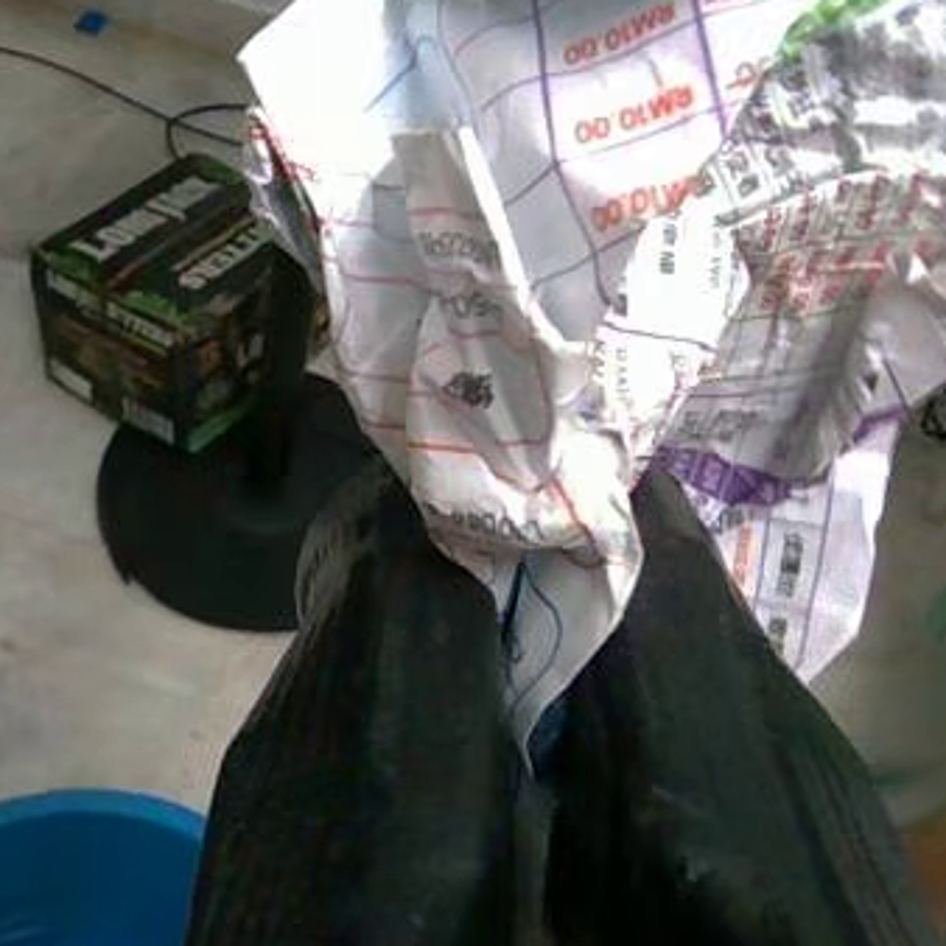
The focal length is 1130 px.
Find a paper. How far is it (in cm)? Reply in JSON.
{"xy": [664, 88], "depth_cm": 6.4}
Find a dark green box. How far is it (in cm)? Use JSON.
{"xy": [146, 289], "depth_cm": 92.8}
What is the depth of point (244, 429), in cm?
102.3
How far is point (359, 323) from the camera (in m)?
0.068
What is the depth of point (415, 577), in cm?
6.5
